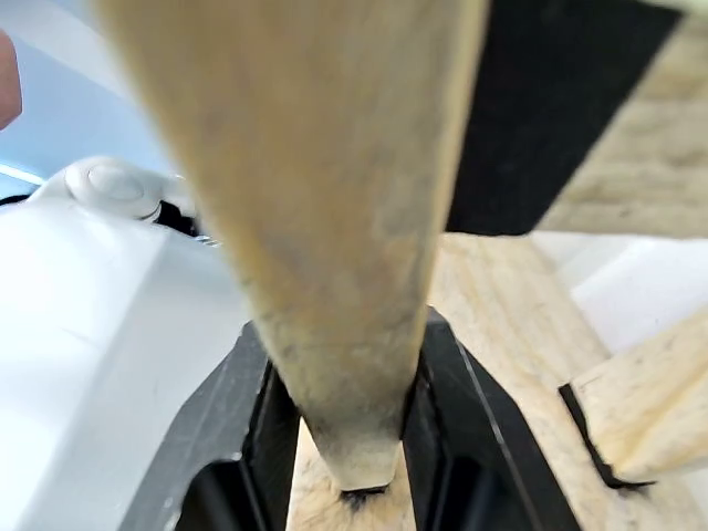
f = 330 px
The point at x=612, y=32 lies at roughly 3 centimetres from the camera.
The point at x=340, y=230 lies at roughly 4 centimetres from the camera.
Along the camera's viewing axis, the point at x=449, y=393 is 6 centimetres out.
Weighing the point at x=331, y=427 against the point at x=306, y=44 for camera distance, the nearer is the point at x=306, y=44.
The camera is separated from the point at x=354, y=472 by 9 centimetres.
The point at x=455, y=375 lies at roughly 6 centimetres from the camera.
